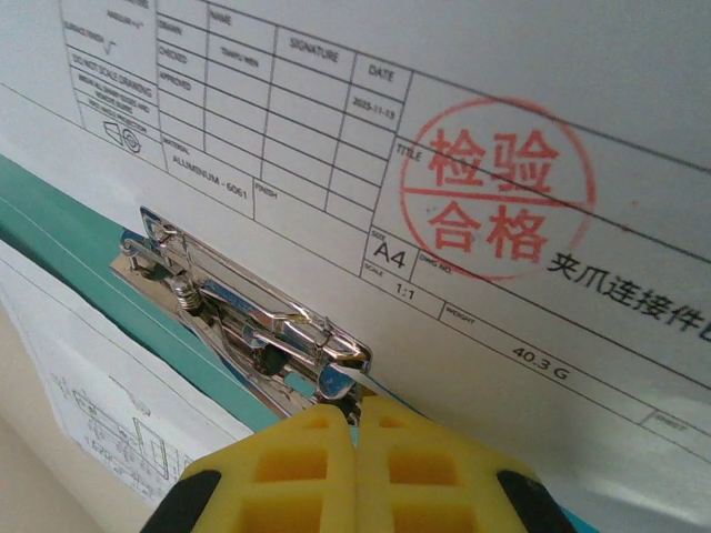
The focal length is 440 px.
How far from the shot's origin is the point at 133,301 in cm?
13.1

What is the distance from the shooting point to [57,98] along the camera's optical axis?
0.097 m

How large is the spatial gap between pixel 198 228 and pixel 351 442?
0.174 ft

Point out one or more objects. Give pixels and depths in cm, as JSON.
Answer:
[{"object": "red-stamped sheet", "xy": [500, 189], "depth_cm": 5.5}]

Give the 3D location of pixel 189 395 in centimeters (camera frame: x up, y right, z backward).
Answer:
(-4.1, -5.2, -13.9)

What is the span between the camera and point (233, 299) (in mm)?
97

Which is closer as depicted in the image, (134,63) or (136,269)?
(134,63)

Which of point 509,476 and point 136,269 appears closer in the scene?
point 509,476

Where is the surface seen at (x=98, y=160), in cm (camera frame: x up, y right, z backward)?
(2.4, -5.9, -10.0)

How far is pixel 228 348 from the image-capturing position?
0.104 metres

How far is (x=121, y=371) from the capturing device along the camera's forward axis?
0.545 feet

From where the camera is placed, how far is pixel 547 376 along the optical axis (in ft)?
0.214

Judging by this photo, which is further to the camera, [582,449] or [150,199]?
[150,199]

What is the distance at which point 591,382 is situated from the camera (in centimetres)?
6.2

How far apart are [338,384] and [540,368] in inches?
1.53

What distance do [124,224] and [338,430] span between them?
0.246 feet

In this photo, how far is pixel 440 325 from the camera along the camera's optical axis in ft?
0.226

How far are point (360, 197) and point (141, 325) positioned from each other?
102mm
